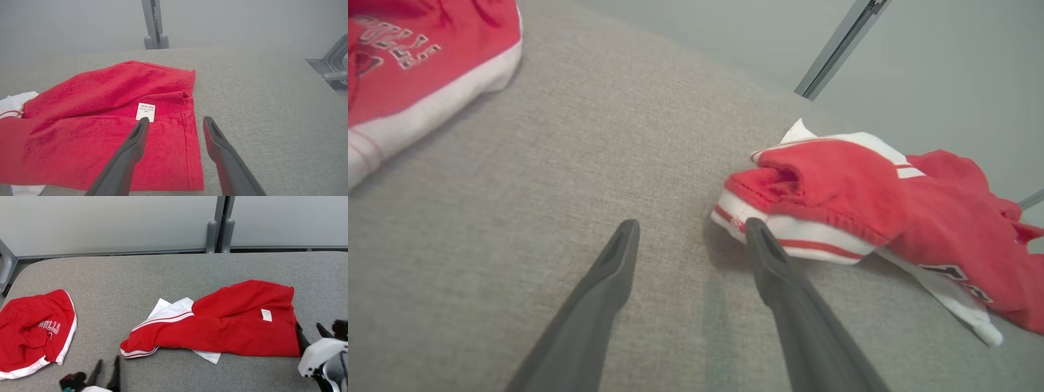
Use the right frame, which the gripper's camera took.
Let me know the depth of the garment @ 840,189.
The depth is 118 mm.
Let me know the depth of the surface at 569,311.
The depth is 64 mm.
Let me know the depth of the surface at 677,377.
The depth is 99 mm.
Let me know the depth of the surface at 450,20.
The depth is 163 mm.
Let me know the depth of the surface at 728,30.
The depth is 616 mm.
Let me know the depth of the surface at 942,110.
The depth is 715 mm.
